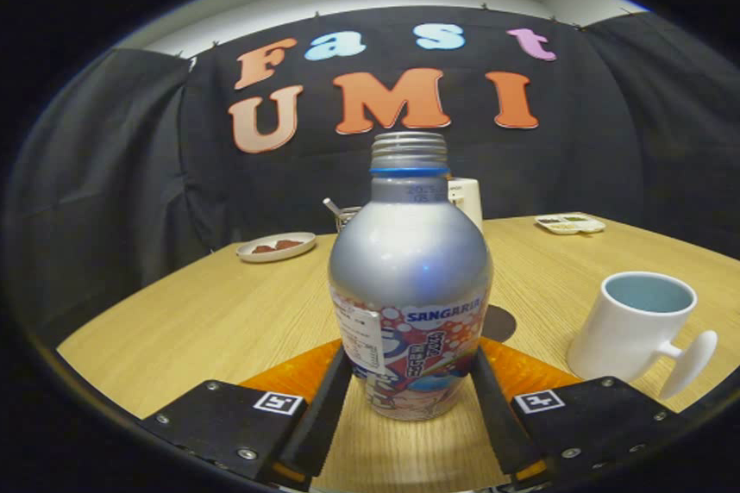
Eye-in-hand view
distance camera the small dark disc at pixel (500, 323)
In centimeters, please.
23.7
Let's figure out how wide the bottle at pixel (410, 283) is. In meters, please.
0.058
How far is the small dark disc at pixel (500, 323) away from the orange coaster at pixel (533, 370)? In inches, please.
5.9
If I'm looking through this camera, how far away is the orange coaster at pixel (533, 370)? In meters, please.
0.095
